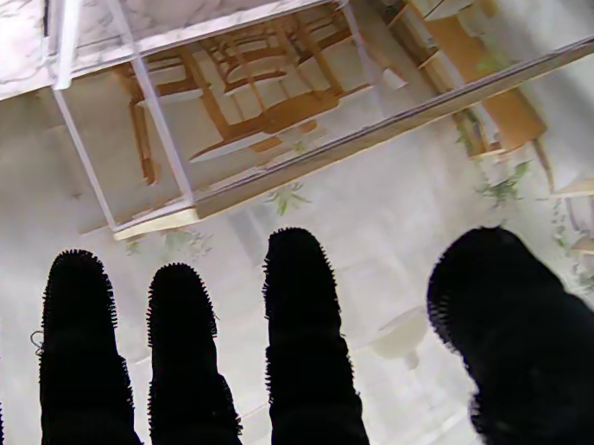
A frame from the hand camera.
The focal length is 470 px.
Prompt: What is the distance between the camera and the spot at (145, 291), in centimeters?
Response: 68.8

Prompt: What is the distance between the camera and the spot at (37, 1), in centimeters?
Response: 31.1

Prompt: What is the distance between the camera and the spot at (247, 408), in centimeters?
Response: 72.5

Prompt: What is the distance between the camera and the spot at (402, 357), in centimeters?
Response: 88.2

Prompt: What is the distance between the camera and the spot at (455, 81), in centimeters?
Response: 111.1

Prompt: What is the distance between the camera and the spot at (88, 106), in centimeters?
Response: 72.4

